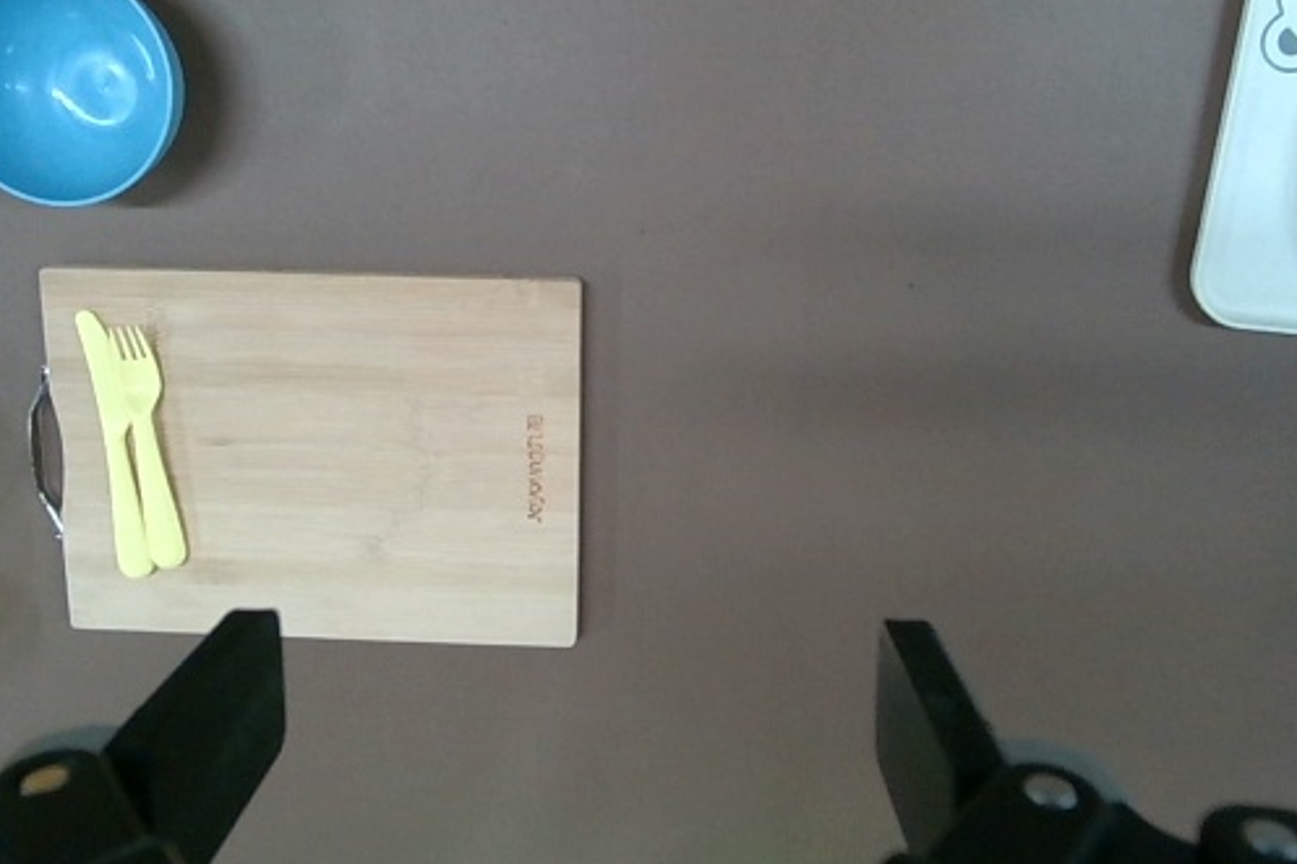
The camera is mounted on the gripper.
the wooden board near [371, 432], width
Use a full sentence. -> The estimated width of the wooden board near [371, 432] is 0.323 m.
